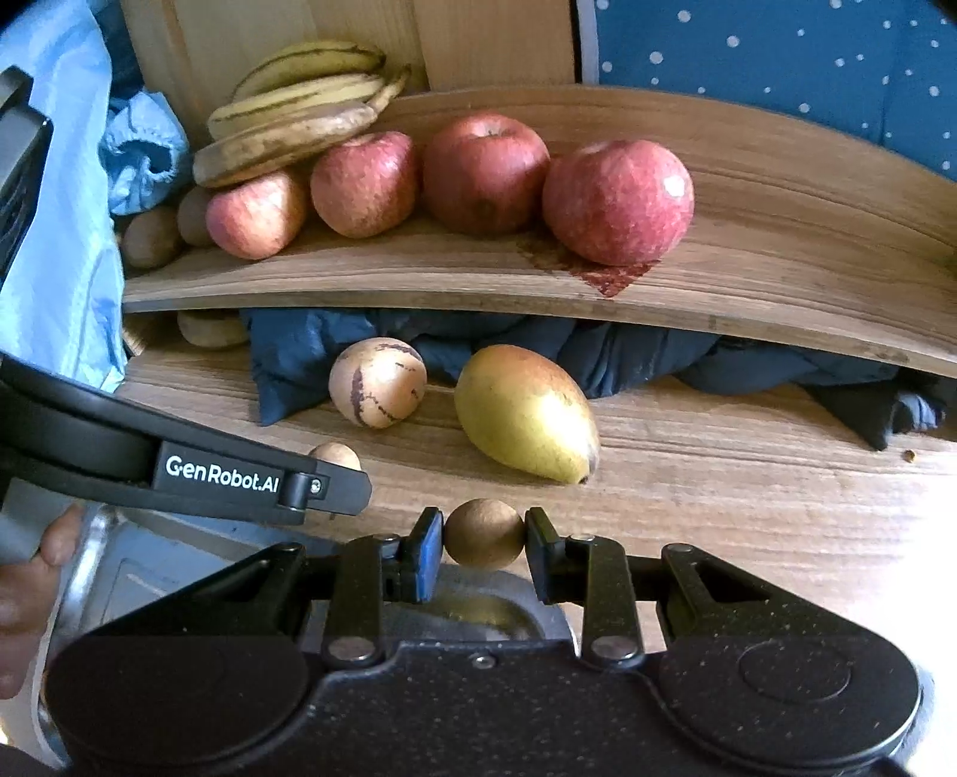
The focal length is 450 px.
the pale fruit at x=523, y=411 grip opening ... 0.065 metres
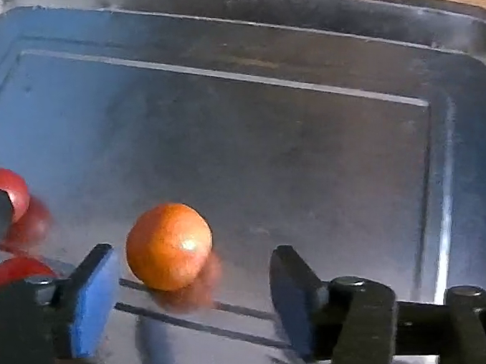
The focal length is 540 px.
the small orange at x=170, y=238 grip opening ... 0.027 metres
